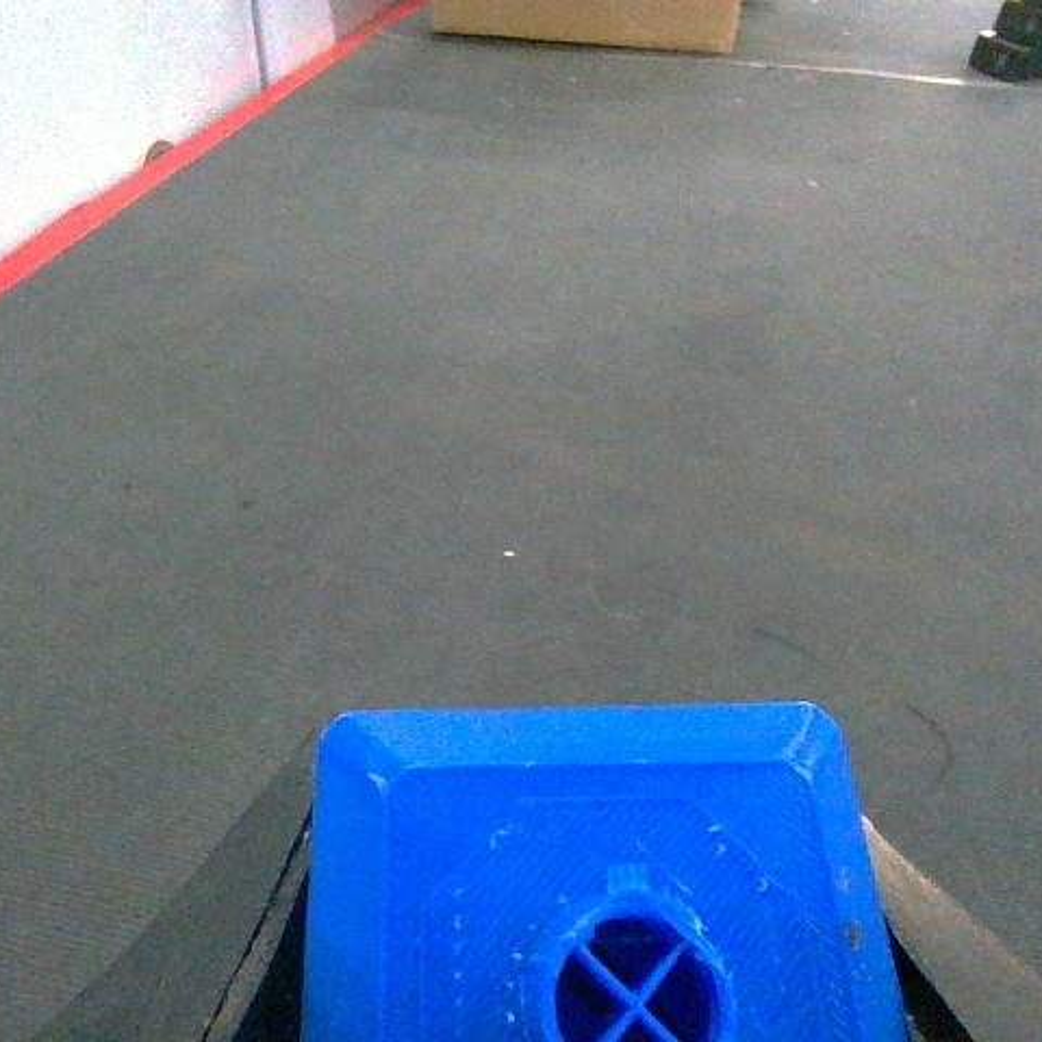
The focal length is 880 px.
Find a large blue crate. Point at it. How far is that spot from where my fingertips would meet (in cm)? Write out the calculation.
Where the fingertips would meet: at (563, 743), depth ≈ 10.0 cm
Large blue crate: at (650, 873), depth ≈ 6.6 cm
Ahead = object depth − fingertip depth = 6.6 − 10.0 = -3.4 cm
Right of the fingertips ≈ 0.4 cm
Down from the fingertips ≈ 0.2 cm
Distance = √(ahead² + right² + down²) = √((-3.4)² + 0.4² + 0.2²) = 3.4 cm
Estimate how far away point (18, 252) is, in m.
0.72
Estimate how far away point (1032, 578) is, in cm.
43.0
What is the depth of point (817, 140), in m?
0.98
